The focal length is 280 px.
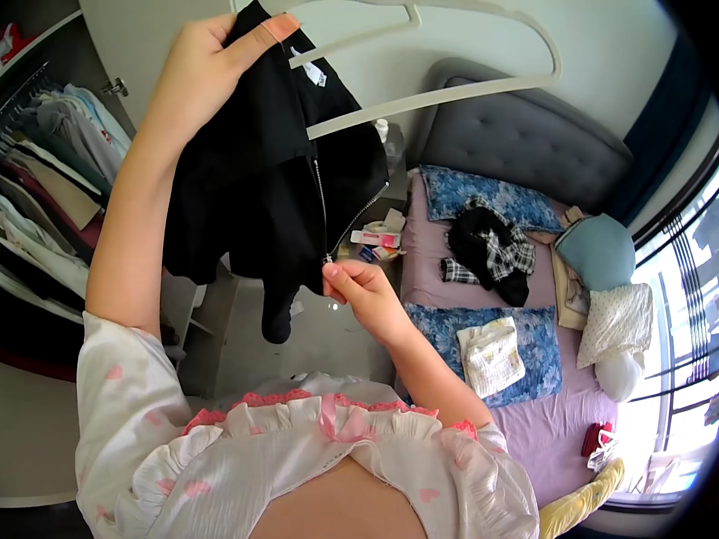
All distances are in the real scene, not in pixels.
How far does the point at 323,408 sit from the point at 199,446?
0.126 meters

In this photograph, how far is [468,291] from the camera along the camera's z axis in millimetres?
1137

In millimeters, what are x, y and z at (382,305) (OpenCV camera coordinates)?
(25, 38, 296)

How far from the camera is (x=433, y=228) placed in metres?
1.230

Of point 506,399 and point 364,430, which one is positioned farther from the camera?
point 506,399

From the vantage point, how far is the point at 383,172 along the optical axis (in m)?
0.292

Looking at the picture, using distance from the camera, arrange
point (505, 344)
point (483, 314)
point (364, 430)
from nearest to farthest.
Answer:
point (364, 430) < point (505, 344) < point (483, 314)

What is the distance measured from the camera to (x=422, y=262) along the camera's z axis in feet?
3.851

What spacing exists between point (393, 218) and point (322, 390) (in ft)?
3.821

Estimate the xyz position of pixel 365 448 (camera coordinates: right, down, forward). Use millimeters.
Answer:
(10, 168, 220)

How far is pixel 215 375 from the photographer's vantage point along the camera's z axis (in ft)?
3.976

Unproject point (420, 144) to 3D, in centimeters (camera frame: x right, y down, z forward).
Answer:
(31.9, -62.2, 126.5)

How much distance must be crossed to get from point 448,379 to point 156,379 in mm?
330

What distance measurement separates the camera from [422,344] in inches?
12.82

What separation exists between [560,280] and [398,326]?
1314 mm

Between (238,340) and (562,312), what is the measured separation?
1734 millimetres

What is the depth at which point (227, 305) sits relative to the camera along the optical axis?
1.392 m

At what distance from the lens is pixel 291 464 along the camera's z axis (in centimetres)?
18.0

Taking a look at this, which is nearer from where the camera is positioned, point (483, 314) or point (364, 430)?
point (364, 430)

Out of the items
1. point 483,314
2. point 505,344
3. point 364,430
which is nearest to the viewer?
point 364,430

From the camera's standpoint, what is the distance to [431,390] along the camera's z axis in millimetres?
322

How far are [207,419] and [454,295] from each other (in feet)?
3.471
